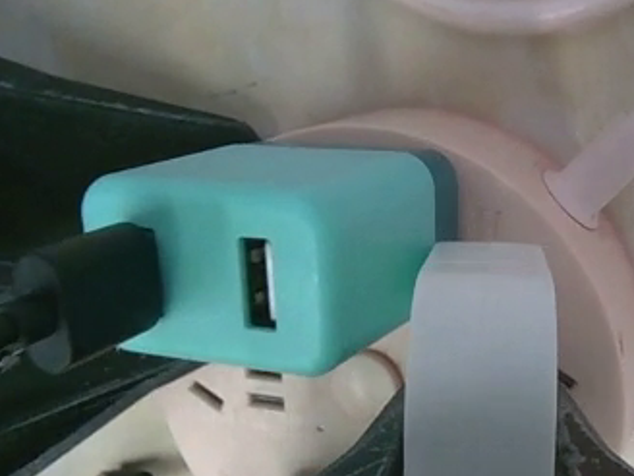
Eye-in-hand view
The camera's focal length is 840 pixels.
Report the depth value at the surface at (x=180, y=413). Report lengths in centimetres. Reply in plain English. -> The surface at (x=180, y=413) sits 19.1 cm from the camera.
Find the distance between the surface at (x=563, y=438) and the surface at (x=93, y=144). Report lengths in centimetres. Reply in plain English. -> Measured in 3D, the distance from the surface at (x=563, y=438) to the surface at (x=93, y=144) is 11.7 cm.
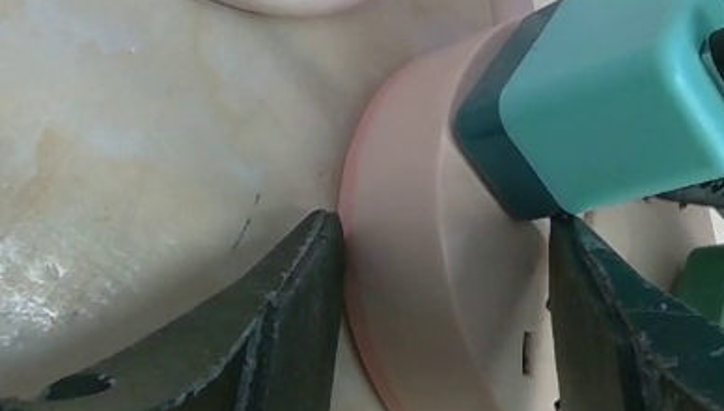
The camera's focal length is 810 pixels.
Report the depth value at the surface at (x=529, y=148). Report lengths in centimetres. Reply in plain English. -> The surface at (x=529, y=148) sits 13.5 cm from the camera.
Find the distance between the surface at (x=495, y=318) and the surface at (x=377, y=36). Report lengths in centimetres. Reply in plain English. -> Measured in 3D, the distance from the surface at (x=495, y=318) to the surface at (x=377, y=36) is 7.1 cm.
